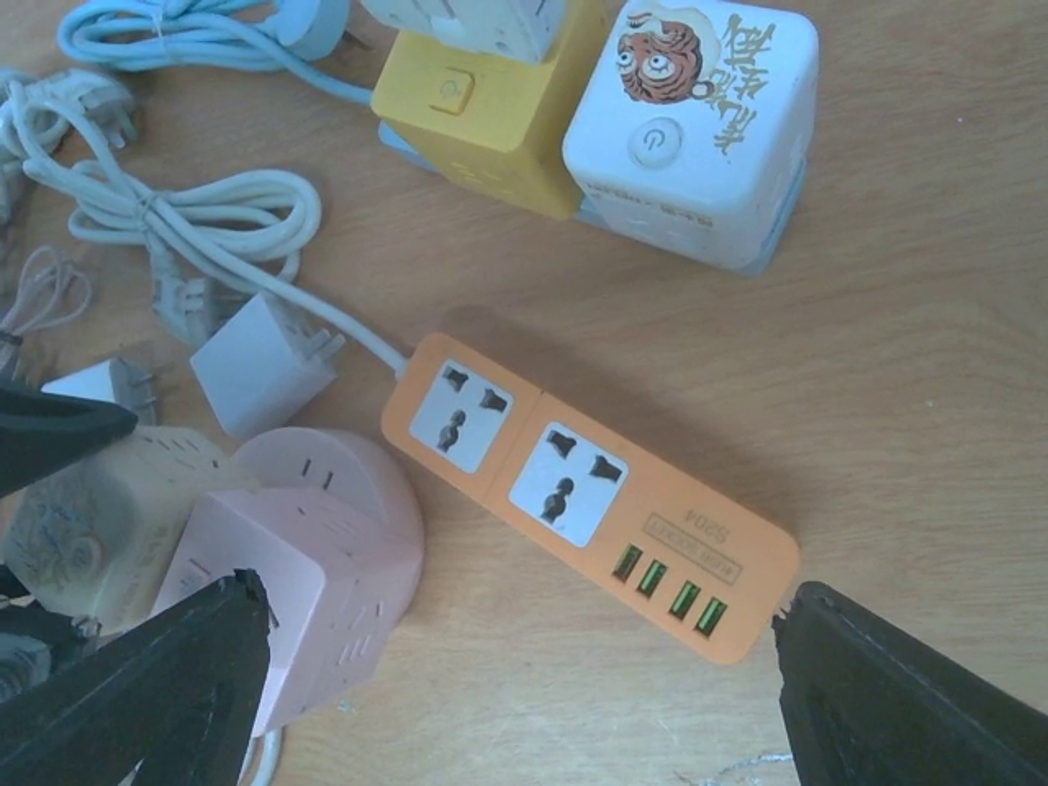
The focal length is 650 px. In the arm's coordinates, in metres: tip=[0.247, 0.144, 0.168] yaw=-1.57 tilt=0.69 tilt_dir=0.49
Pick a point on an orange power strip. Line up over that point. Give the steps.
Orange power strip: pixel (696, 564)
Spot straight below the gripper: (665, 543)
Gap right in the picture ~ 0.010 m
Gap up in the picture ~ -0.007 m
Picture right, in the arm's axes = (cos(yaw), sin(yaw)) = (cos(-1.57), sin(-1.57)) = (0.001, -1.000)
Picture up, in the arm's axes = (-sin(yaw), cos(yaw)) = (1.000, 0.001)
Move = gap right * picture right + gap up * picture up = 0.010 * (0.001, -1.000) + (-0.007) * (1.000, 0.001) = (-0.007, -0.010) m
New position = tip + move = (0.247, 0.144) + (-0.007, -0.010) = (0.240, 0.134) m
Distance to move = sqrt((-0.007)**2 + (-0.010)**2) = 0.012 m
Already lined up (within 0.02 m)? 0.012 < 0.02, so yes
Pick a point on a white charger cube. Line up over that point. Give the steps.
White charger cube: pixel (693, 126)
Spot straight below the gripper: (665, 543)
Gap right in the picture ~ 0.020 m
Gap up in the picture ~ 0.112 m
Picture right, in the arm's axes = (cos(yaw), sin(yaw)) = (cos(-1.57), sin(-1.57)) = (0.001, -1.000)
Picture up, in the arm's axes = (-sin(yaw), cos(yaw)) = (1.000, 0.001)
Move = gap right * picture right + gap up * picture up = 0.020 * (0.001, -1.000) + 0.112 * (1.000, 0.001) = (0.112, -0.020) m
New position = tip + move = (0.247, 0.144) + (0.112, -0.020) = (0.359, 0.124) m
Distance to move = sqrt(0.112**2 + (-0.020)**2) = 0.114 m
Already lined up (within 0.02 m)? 0.114 >= 0.02, so no
